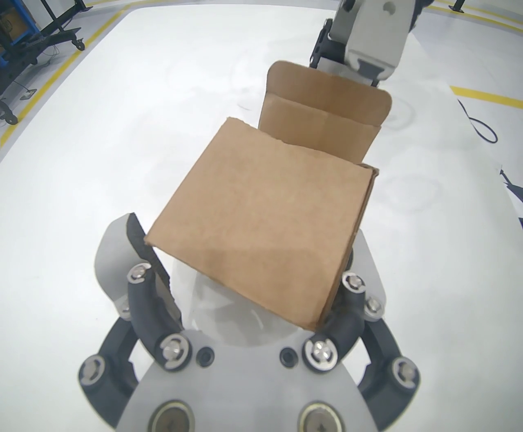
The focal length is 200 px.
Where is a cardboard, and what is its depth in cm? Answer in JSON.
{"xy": [266, 215], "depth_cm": 9.3}
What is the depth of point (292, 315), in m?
0.078
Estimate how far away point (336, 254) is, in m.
0.086
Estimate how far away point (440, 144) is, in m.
0.219
